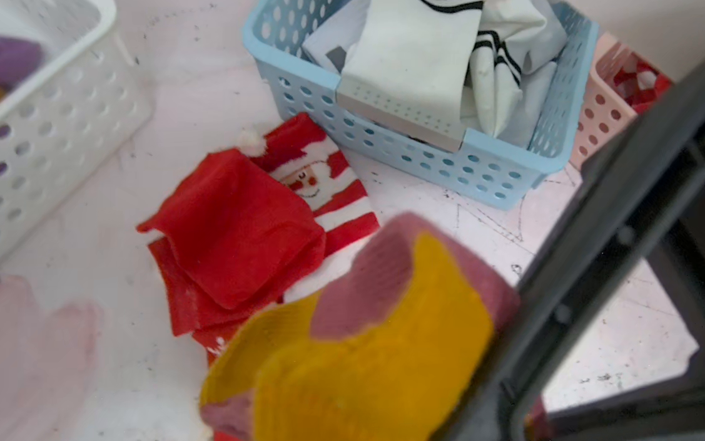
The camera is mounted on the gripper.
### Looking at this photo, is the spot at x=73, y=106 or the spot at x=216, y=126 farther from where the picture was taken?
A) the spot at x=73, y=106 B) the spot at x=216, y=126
B

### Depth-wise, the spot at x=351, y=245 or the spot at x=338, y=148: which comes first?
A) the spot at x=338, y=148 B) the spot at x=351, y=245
B

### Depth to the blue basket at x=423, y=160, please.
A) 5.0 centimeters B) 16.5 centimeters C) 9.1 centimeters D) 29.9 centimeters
D

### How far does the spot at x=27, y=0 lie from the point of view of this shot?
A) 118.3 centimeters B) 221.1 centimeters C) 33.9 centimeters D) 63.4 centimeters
C

